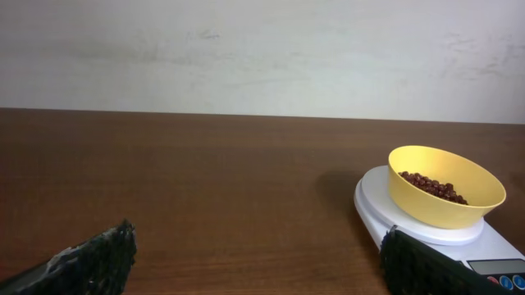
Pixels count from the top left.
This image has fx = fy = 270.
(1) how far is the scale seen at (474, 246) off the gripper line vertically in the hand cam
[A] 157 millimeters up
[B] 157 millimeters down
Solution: [B]
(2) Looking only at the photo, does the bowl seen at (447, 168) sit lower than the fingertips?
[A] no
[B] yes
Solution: [A]
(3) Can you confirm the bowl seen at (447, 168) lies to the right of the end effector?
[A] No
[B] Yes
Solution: [B]
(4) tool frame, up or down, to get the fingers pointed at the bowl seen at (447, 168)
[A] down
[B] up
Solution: [A]
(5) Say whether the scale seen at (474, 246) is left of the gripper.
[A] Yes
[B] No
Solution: [B]
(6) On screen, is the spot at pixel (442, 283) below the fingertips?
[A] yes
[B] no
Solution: [A]
